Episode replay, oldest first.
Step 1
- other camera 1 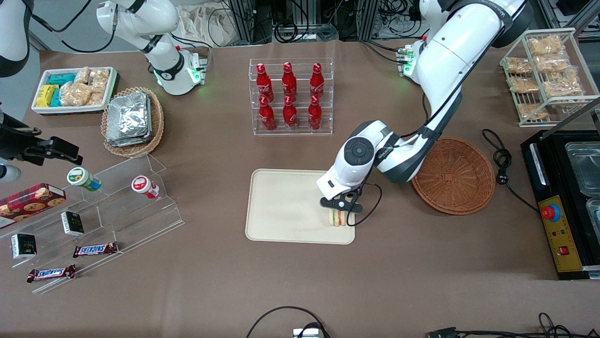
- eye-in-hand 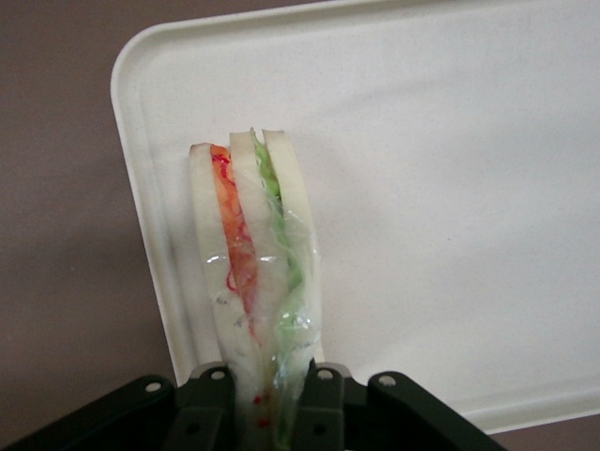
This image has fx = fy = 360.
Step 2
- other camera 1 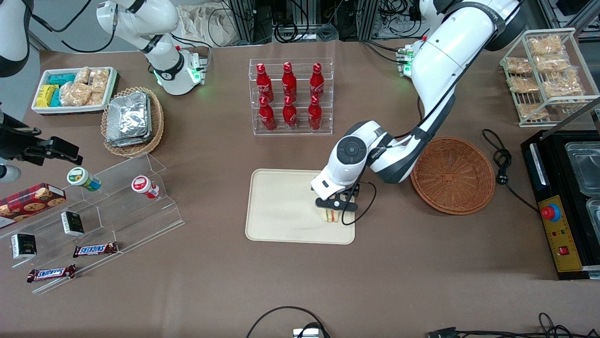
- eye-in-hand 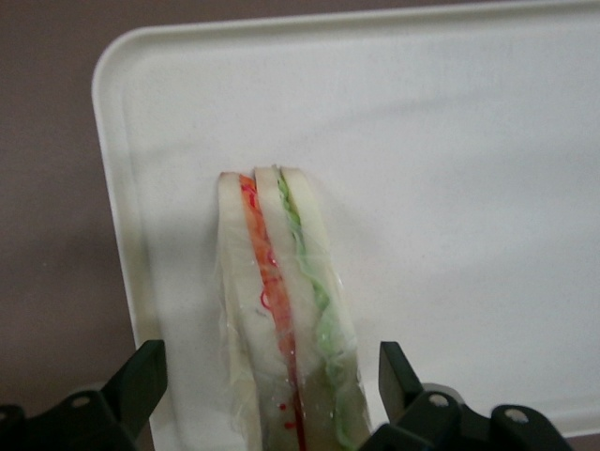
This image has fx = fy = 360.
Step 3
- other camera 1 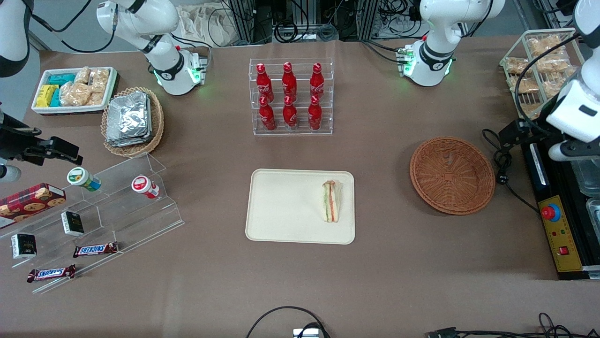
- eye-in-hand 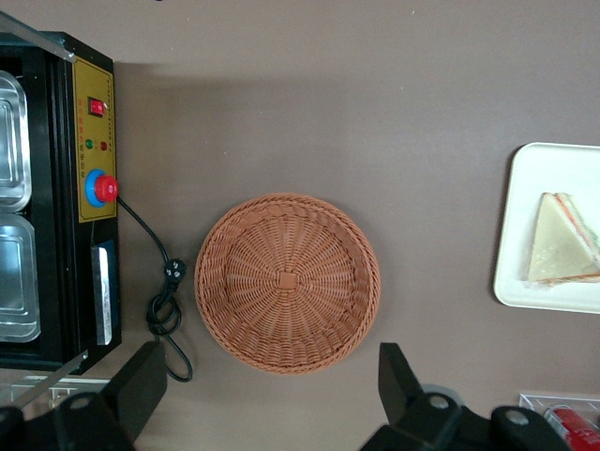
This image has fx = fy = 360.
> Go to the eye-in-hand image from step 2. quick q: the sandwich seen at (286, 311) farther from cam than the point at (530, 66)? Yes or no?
no
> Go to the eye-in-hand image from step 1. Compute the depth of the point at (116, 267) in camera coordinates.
about 215 millimetres
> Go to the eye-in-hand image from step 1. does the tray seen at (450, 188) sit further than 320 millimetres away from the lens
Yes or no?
no
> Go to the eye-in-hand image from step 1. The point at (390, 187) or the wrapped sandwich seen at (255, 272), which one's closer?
the wrapped sandwich seen at (255, 272)
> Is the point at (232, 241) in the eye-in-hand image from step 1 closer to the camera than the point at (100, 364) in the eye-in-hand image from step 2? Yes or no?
yes
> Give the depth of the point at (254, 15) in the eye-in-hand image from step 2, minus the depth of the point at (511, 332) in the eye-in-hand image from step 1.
-35 millimetres
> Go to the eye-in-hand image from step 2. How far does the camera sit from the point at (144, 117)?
about 200 millimetres
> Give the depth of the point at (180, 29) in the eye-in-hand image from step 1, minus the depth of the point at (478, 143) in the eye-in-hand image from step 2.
-28 millimetres
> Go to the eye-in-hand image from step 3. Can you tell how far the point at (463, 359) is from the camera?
about 626 millimetres
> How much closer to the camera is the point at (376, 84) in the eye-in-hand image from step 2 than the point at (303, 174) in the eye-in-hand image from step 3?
394 millimetres
